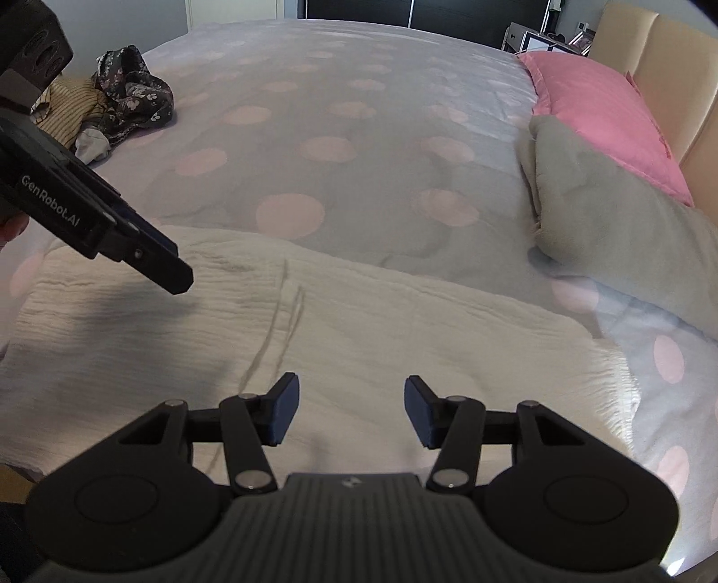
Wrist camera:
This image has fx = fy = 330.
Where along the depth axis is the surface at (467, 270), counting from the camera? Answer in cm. 32.0 cm
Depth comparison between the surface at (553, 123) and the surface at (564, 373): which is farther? The surface at (553, 123)
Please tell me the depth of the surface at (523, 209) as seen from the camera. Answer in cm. 39.0 cm
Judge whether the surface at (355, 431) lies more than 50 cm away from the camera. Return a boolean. False
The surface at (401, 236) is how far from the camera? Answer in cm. 34.0 cm
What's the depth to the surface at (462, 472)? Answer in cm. 5.9 cm
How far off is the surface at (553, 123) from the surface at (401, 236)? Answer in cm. 33.0 cm
